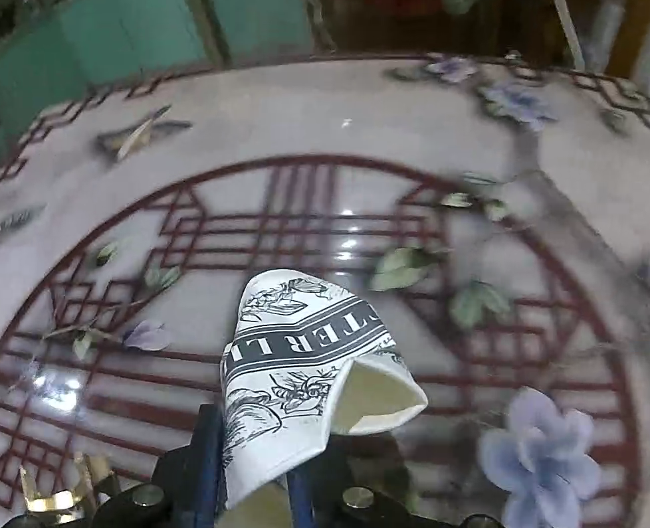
(1) How much distance separates the camera from point (407, 10)? No need to be exact.
Solution: 744 millimetres.
(2) What's the camera-distance offset of point (89, 10) beyond point (40, 210)? No need to be exact.
Solution: 1531 millimetres.
(3) Point (151, 153) is less than 300 millimetres from camera, true? Reply YES or NO.
Solution: NO.
